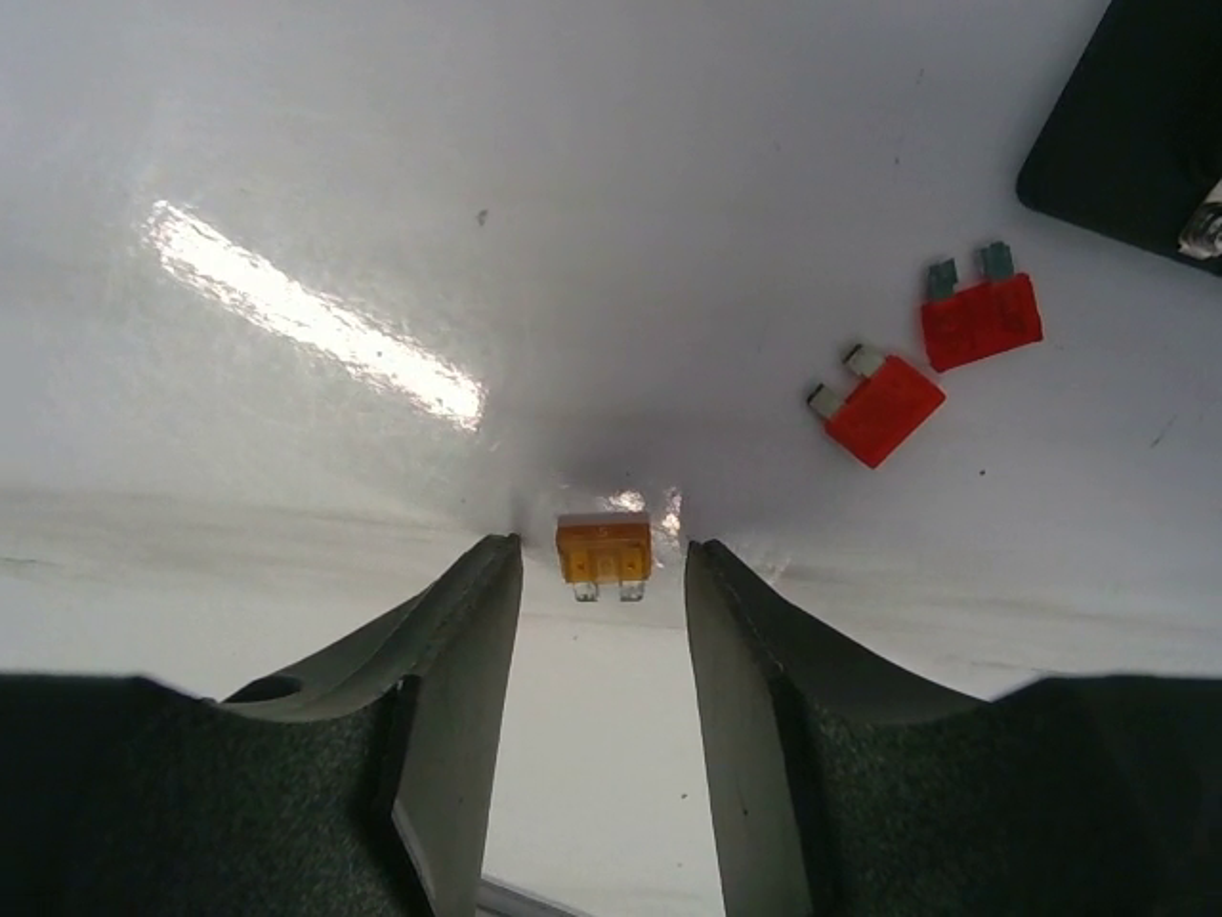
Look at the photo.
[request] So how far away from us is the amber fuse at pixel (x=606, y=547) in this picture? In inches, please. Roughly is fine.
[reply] 6 inches
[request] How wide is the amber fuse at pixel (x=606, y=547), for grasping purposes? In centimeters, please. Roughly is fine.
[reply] 2 centimeters
